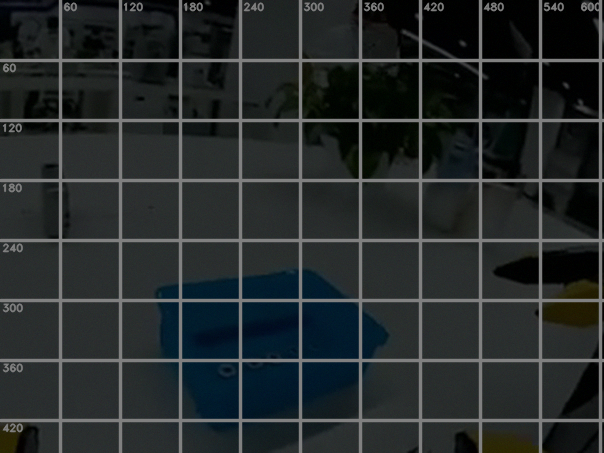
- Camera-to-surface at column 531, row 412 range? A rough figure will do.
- about 332 millimetres
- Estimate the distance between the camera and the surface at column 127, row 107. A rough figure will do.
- about 2482 millimetres
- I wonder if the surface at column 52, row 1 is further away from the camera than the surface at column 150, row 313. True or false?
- true
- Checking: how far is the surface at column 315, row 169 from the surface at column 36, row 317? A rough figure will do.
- about 861 millimetres
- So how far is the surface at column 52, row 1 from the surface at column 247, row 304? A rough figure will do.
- about 5775 millimetres
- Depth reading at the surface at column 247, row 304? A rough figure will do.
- about 370 millimetres
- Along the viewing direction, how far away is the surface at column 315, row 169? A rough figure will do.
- about 1077 millimetres
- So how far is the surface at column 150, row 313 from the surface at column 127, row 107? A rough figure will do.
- about 2543 millimetres
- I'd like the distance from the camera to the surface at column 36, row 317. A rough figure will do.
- about 295 millimetres
